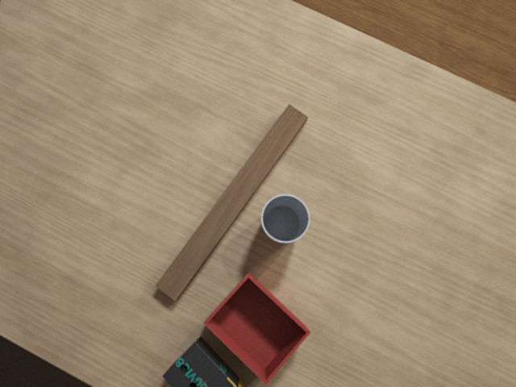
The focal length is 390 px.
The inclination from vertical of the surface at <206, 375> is 90°.
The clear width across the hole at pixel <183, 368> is 9 mm.
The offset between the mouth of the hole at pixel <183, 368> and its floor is 8 mm.
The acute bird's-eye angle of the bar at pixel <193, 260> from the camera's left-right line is 55°.
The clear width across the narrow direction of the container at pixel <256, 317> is 67 mm.
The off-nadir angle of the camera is 10°.
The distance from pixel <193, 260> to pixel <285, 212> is 129 mm.
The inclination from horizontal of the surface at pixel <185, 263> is 0°.
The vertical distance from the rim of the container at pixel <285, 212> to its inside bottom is 63 mm.
